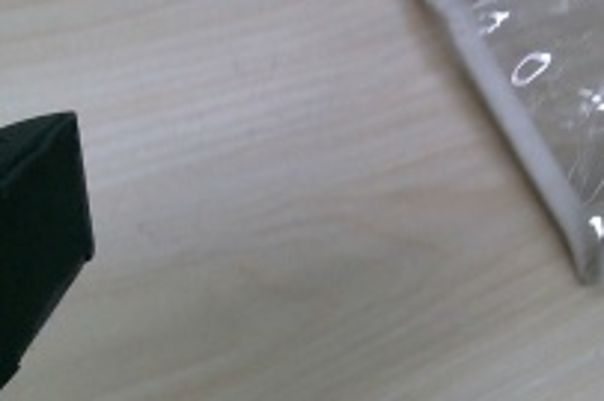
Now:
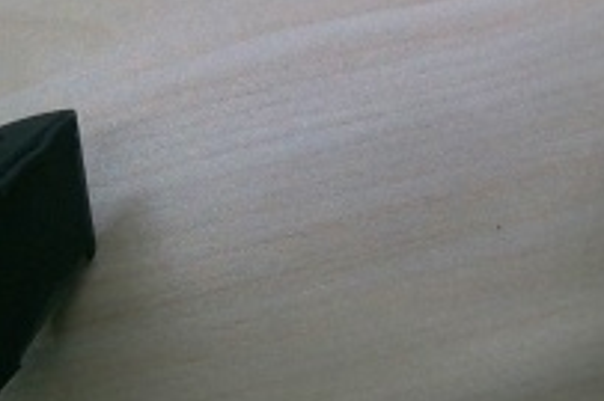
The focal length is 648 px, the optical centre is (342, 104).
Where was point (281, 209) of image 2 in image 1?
out of view
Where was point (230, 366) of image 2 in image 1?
out of view
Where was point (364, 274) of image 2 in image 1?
out of view
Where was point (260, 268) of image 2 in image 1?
out of view
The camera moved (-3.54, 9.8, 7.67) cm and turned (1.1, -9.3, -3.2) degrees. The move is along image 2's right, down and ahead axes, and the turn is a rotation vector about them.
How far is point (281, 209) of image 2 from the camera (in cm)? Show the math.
In image 1: out of view, so can't triangulate
Depth by eye ≈ 10.3 cm
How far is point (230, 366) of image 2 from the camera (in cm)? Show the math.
In image 1: out of view, so can't triangulate
Depth by eye ≈ 9.3 cm
